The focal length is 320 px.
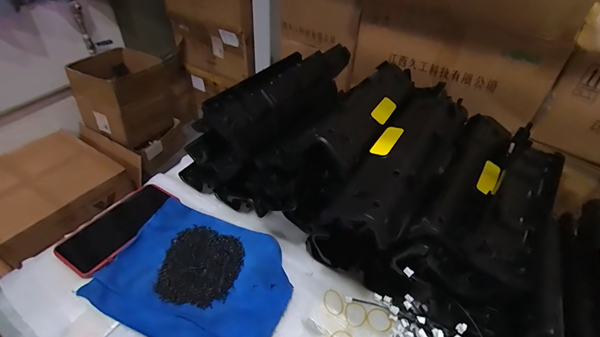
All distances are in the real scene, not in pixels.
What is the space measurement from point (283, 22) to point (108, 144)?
3.369 feet

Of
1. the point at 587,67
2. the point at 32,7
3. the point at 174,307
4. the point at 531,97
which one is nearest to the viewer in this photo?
the point at 174,307

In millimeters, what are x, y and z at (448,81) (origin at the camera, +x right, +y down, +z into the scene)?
(432, -252, 942)

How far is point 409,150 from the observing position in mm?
373

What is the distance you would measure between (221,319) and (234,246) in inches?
4.03

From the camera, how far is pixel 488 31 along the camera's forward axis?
0.820 metres

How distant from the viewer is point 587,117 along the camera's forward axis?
807mm

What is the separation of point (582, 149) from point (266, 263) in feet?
2.998

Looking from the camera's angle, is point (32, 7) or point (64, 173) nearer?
point (32, 7)

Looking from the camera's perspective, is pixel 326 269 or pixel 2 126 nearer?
pixel 326 269

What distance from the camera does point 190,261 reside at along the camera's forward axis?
0.435 m

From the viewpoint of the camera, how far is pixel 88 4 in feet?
4.647

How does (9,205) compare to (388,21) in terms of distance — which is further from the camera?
(9,205)

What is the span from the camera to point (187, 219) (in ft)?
1.607

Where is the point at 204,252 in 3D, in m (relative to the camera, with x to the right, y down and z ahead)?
(-0.133, 0.117, 0.445)

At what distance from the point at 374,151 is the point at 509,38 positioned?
2.277 ft

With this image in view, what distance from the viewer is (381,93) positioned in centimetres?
43.8

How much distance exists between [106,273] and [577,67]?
1.044m

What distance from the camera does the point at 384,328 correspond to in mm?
392

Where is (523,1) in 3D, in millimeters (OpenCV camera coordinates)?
(514, -383, 749)

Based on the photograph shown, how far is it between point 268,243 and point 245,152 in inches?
5.19

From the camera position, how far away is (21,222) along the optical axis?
1342 millimetres

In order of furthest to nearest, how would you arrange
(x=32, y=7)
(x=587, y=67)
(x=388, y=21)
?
(x=32, y=7), (x=388, y=21), (x=587, y=67)
